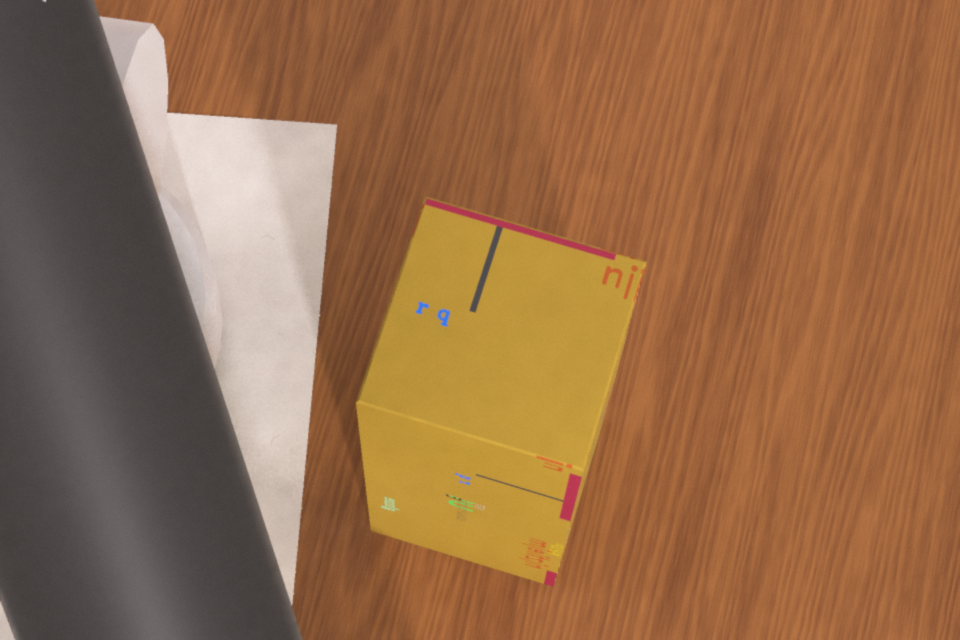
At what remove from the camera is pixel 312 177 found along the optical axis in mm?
952

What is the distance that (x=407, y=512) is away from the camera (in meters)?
0.856

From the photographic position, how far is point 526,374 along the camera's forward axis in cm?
73.2

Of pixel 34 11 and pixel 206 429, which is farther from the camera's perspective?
pixel 206 429

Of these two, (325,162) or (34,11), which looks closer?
(34,11)

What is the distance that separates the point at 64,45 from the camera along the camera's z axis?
596mm

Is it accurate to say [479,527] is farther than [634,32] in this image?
No

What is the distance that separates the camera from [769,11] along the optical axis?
980 mm

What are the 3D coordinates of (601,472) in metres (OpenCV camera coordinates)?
(0.049, 0.061, 0.917)

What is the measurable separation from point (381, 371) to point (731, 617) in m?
0.235

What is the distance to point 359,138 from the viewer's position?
37.73 inches

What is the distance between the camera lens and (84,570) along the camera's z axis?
632 millimetres

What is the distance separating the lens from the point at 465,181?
953mm

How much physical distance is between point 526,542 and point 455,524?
28 millimetres

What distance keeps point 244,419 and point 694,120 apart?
0.742ft

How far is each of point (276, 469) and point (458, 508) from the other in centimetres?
11.6

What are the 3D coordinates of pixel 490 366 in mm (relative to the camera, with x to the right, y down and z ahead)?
(3, 15, 732)
